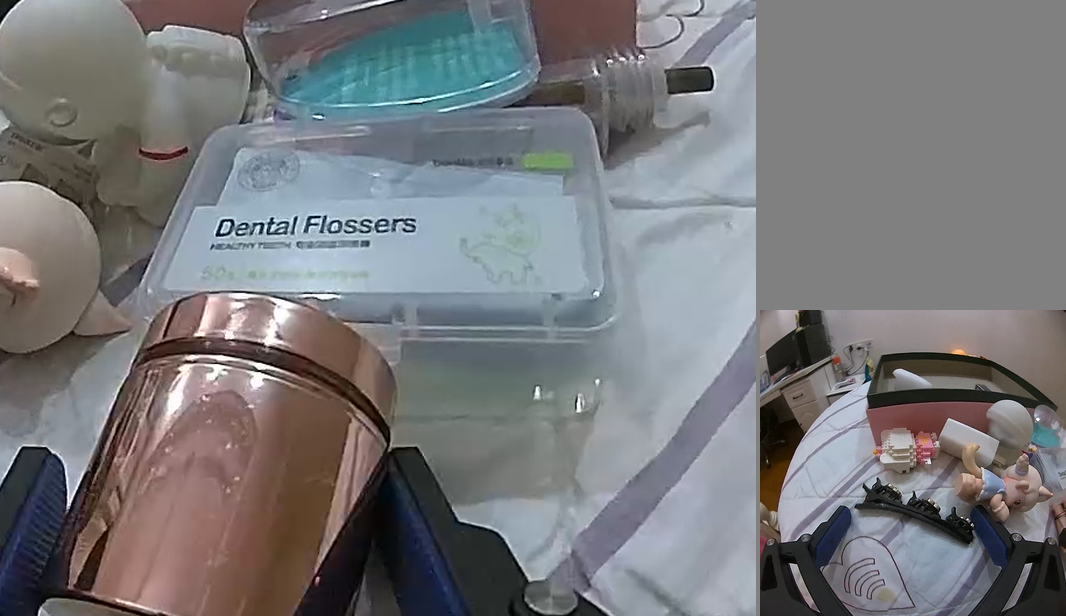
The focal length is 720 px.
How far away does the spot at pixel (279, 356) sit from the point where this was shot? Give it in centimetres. approx. 10.1 centimetres
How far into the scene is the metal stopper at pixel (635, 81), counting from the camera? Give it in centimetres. approx. 17.2 centimetres
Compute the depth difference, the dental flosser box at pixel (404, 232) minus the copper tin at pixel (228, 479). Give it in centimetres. approx. 3.7 centimetres
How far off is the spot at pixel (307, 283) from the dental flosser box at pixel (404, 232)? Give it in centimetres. approx. 2.0 centimetres
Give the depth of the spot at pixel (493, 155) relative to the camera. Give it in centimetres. approx. 13.8 centimetres
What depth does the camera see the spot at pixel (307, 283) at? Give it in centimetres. approx. 12.3 centimetres
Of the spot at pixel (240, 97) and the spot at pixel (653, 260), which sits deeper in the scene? the spot at pixel (240, 97)
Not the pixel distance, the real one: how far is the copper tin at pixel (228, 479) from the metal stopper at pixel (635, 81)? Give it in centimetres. approx. 14.3 centimetres
